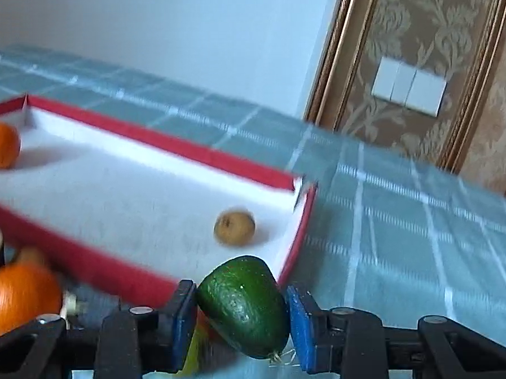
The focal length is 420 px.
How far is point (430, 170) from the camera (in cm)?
65.0
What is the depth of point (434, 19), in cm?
82.0
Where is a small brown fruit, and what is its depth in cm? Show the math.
Location: (234, 228)
Edges: (214, 228), (255, 228)
Apparent size = 255 - 214 = 41 px
True size ~ 3.0 cm
Depth = focal length * true size / apparent size = 420 * 3.0 / 41 = 30.7 cm
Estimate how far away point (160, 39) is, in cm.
93.5
